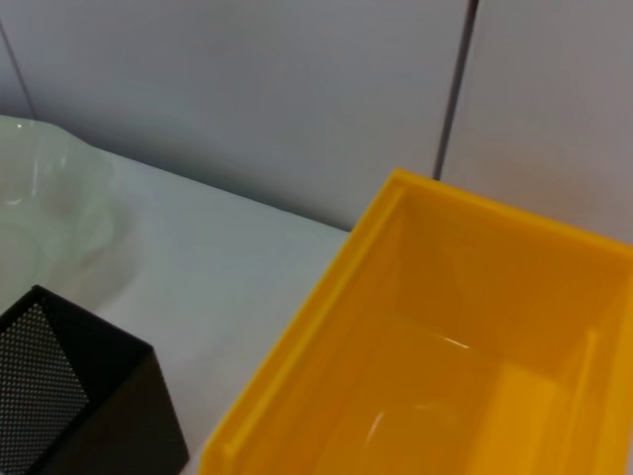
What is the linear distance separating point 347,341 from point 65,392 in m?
0.150

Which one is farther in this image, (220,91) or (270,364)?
(220,91)

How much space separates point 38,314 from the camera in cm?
28.3

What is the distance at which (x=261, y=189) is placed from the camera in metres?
0.503

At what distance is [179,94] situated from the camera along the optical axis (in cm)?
47.0

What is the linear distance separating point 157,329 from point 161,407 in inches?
4.66

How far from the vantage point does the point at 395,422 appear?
0.358 metres

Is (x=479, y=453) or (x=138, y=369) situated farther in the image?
(x=479, y=453)

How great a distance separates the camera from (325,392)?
12.50 inches

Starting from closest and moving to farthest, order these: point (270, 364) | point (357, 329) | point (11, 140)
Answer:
point (270, 364) < point (357, 329) < point (11, 140)

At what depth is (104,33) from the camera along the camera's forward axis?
458 mm

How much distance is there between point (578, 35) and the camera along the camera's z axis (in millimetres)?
320

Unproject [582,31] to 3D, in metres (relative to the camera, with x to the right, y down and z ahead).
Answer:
(0.136, -0.109, 0.317)

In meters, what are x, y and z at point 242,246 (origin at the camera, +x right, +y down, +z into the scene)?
(-0.061, 0.006, 0.453)

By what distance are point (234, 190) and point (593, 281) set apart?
29.9cm

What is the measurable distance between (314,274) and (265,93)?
13.6cm

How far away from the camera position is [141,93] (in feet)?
1.593
